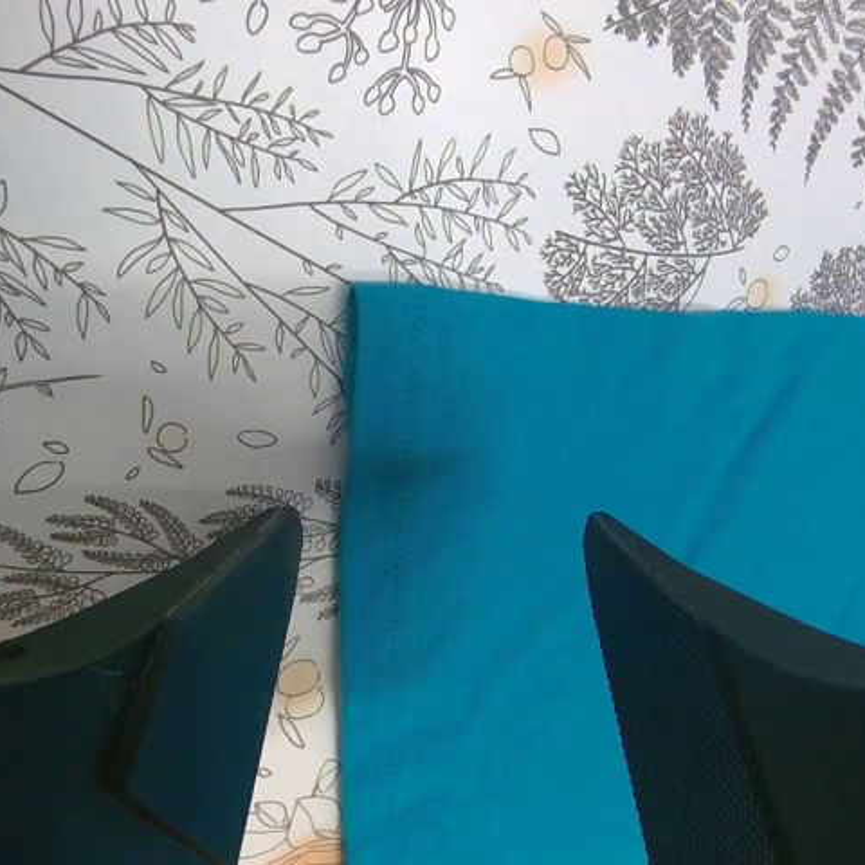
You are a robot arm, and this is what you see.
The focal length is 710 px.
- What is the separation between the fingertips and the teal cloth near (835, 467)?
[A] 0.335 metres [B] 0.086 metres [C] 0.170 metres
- C
